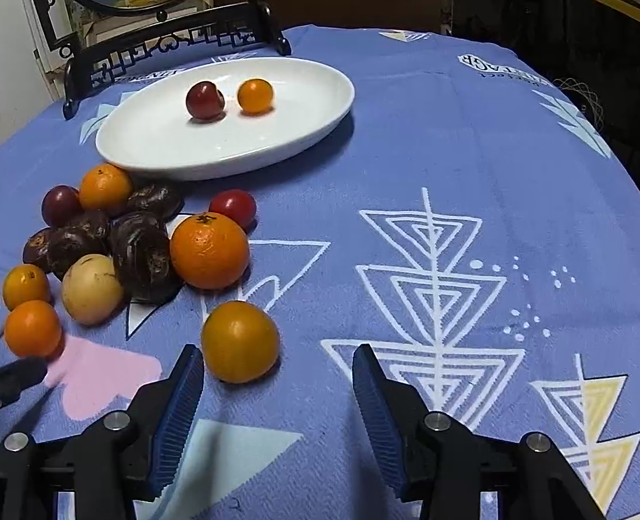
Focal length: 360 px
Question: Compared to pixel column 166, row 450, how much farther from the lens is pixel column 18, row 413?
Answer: Roughly 2.5 inches.

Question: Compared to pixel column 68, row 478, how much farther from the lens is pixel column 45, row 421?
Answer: Roughly 3.2 inches.

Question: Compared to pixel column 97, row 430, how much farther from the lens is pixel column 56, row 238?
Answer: Roughly 4.7 inches.

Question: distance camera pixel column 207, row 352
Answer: Its depth is about 5.8 inches.

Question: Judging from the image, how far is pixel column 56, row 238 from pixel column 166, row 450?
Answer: approx 7.2 inches

